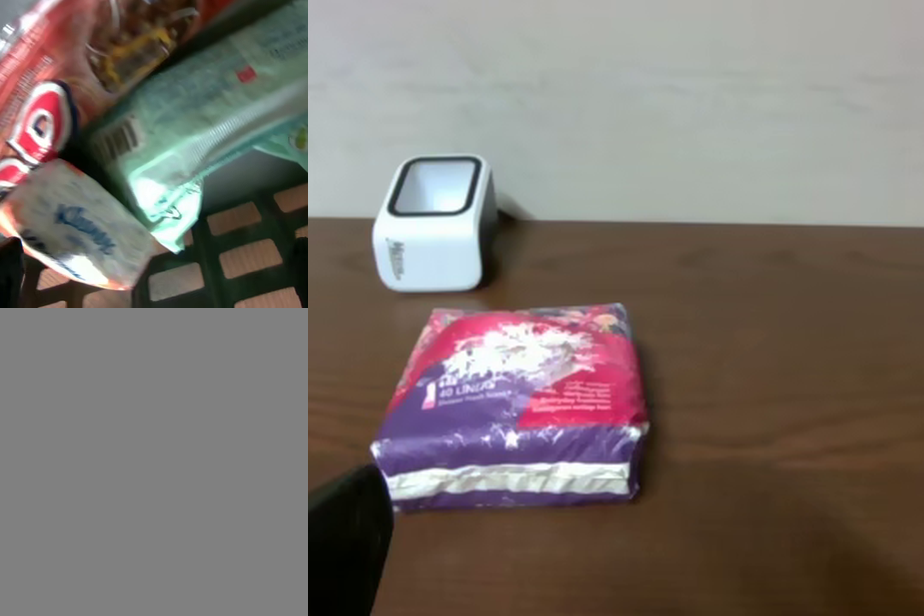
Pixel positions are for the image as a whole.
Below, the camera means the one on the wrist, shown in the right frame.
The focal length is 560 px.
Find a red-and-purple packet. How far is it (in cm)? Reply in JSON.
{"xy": [517, 405], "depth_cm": 26.9}
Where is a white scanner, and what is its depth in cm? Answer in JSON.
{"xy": [434, 219], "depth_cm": 45.9}
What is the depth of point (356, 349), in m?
0.411
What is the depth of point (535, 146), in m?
0.578
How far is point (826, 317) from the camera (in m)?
0.444
